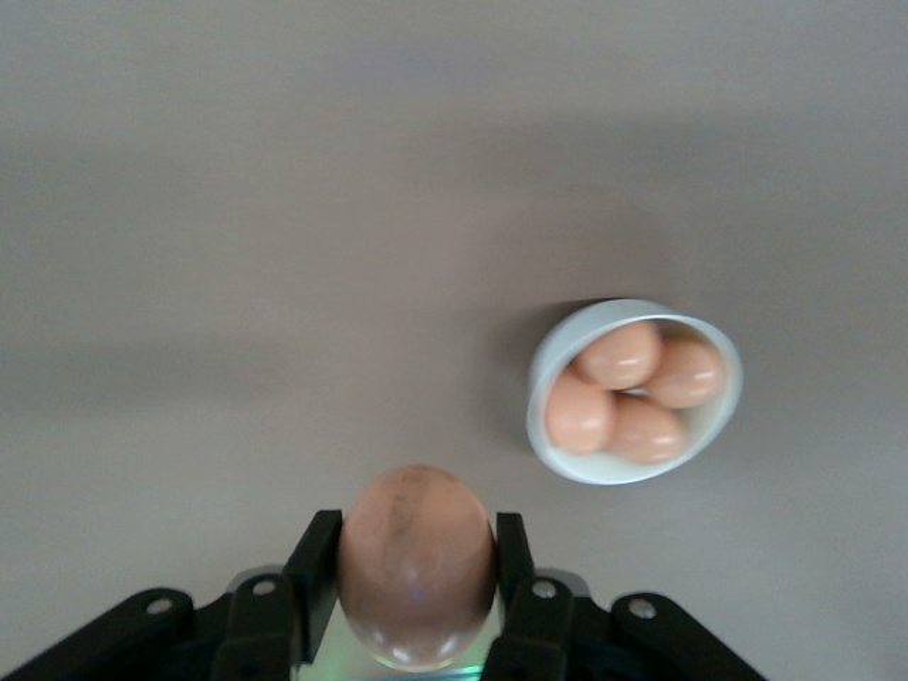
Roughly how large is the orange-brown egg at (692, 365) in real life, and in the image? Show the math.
Actual span ≈ 4.0 cm
Opposite edges: (673, 408), (703, 342)
Span in the image = √((703 − 673)² + (408 − 342)²) = 72 px
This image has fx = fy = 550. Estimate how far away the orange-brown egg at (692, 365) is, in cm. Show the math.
Distance = focal length × actual span ÷ span in the image = 550 × 4.0 ÷ 72 = 30.6 cm
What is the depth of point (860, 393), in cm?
38.1
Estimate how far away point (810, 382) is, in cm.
37.1
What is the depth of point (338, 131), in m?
0.263
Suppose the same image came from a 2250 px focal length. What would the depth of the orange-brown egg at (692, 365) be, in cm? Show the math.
Distance = focal length × actual span ÷ span in the image = 2250 × 4.0 ÷ 72 = 125.0 cm
